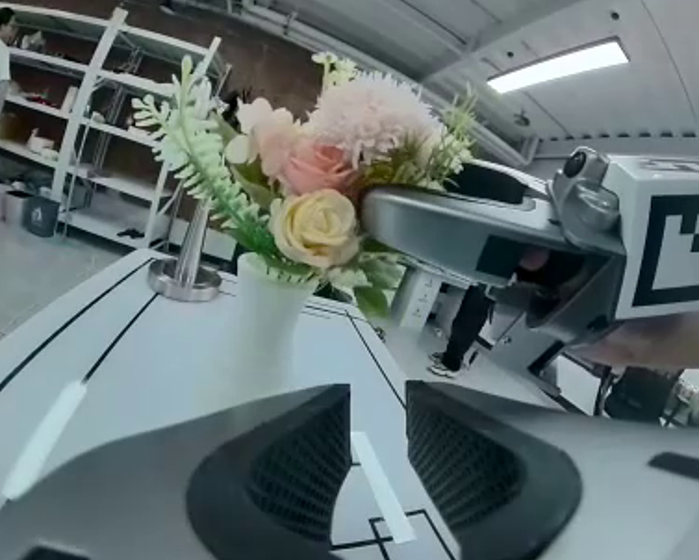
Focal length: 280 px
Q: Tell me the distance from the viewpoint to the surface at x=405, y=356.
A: Around 2.63m.
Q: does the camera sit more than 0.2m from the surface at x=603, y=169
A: No.
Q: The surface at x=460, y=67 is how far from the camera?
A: Around 2.00m.
